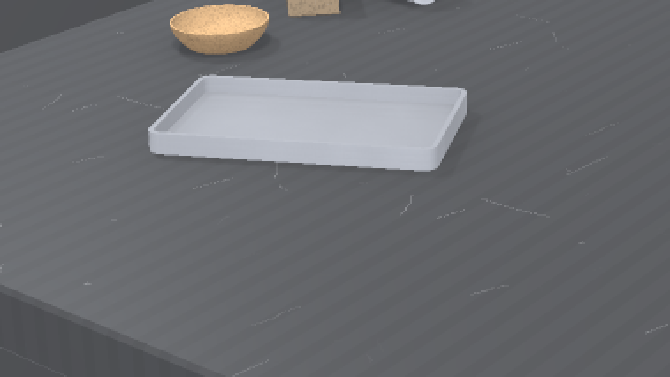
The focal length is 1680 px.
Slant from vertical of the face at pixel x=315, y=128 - 90 degrees
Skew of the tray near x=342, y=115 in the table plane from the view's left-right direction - 15 degrees
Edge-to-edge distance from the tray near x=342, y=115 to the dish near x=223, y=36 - 6 centimetres
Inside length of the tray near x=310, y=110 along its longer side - 14 centimetres
